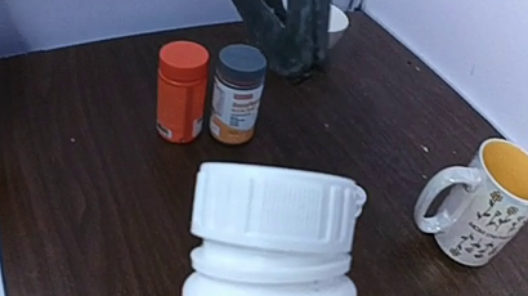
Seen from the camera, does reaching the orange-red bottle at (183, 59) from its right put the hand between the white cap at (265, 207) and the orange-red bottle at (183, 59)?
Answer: yes
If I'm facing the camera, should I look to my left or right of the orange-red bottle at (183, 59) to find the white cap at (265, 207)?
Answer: left
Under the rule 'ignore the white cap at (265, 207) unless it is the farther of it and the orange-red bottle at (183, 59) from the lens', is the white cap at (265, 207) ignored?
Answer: yes
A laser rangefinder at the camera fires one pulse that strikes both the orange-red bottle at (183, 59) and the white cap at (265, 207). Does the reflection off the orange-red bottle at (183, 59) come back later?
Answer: yes
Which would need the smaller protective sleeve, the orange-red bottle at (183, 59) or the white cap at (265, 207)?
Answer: the white cap
